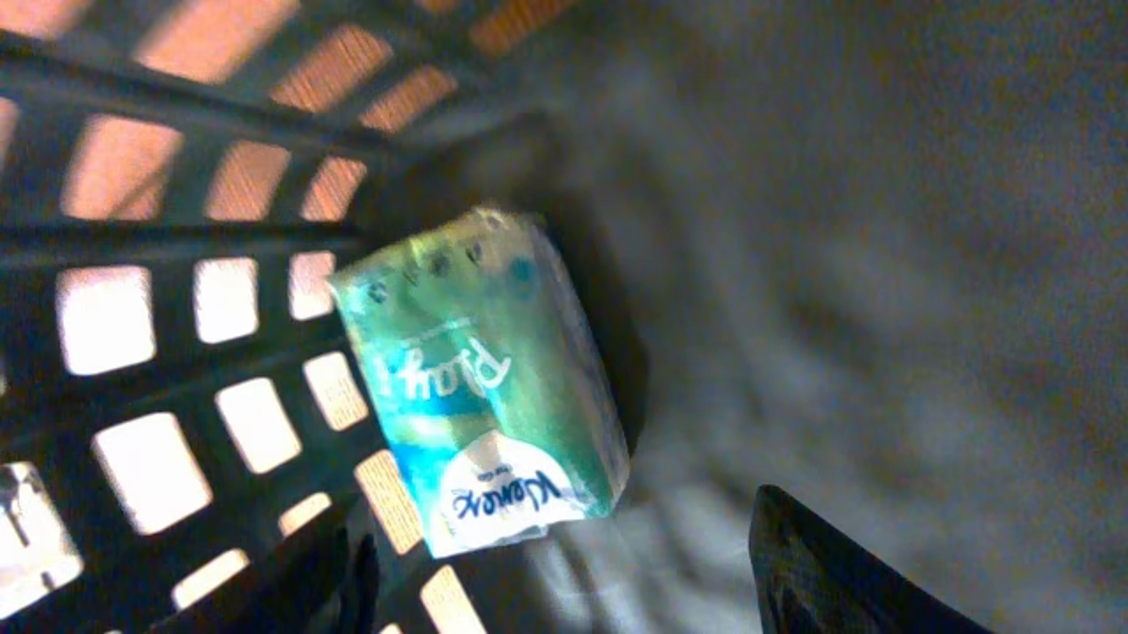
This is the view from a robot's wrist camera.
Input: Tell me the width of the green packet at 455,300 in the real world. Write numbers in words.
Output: Five centimetres
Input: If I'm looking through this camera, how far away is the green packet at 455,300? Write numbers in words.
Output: Thirteen centimetres
